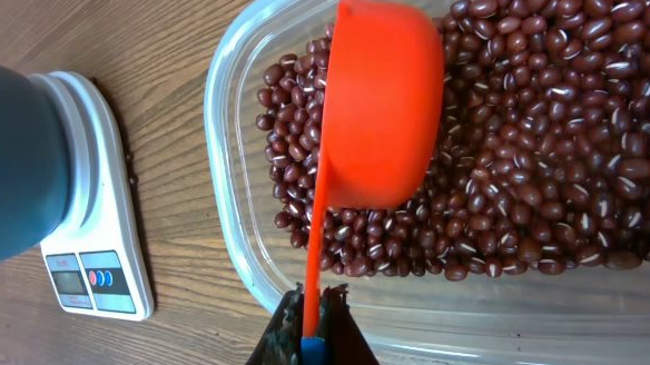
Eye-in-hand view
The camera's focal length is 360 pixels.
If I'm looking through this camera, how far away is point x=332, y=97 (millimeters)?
85 millimeters.
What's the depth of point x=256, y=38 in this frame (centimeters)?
12.4 centimeters.
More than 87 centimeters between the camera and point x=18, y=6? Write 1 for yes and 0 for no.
0
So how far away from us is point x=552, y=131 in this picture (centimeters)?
12.0 centimeters.
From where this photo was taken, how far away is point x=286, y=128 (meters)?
0.139 meters.
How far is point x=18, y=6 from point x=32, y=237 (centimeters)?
29.0 centimeters.
